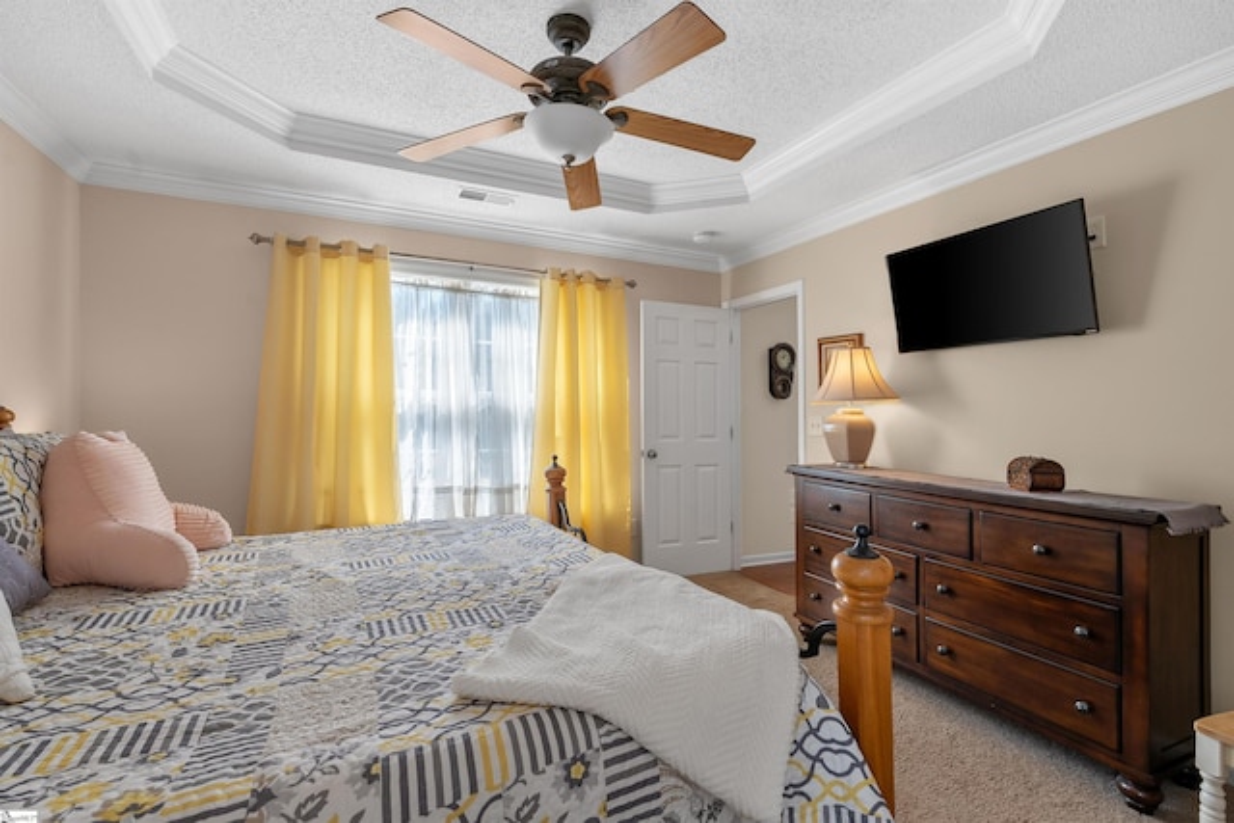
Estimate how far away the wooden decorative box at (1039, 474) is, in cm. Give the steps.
Edge pixels: (1006, 474), (1065, 474)
Physical size ≈ 23.0 cm
Apparent size = 1065 - 1006 = 59 px
Focal length ≈ 580 px
Distance = focal length · physical size / apparent size = 580 · 23.0 / 59 = 226.1 cm
